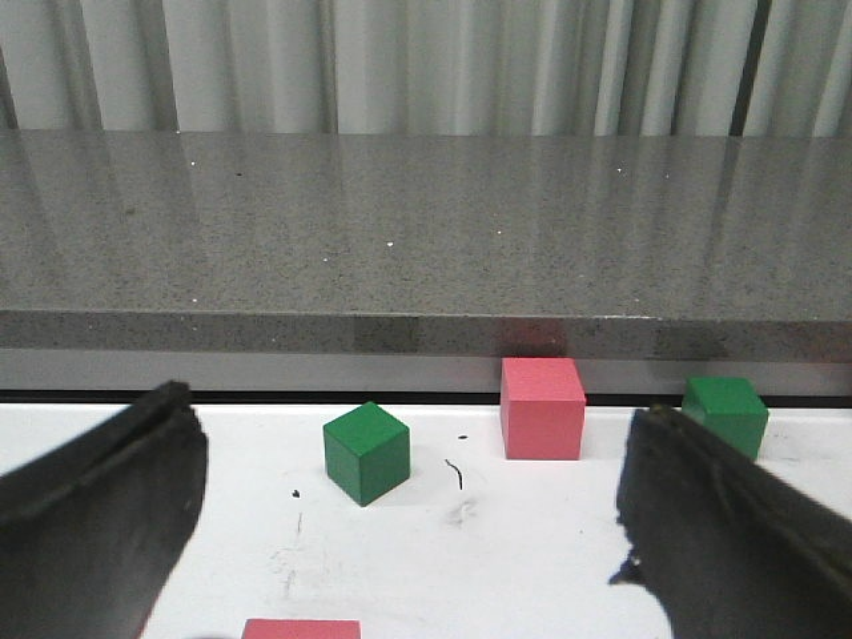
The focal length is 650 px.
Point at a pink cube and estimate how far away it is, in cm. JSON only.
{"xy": [542, 396], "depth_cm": 50.9}
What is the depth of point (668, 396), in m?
0.591
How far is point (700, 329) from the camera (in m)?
0.553
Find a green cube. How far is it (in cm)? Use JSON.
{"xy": [368, 442], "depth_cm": 47.9}
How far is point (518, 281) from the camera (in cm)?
61.0
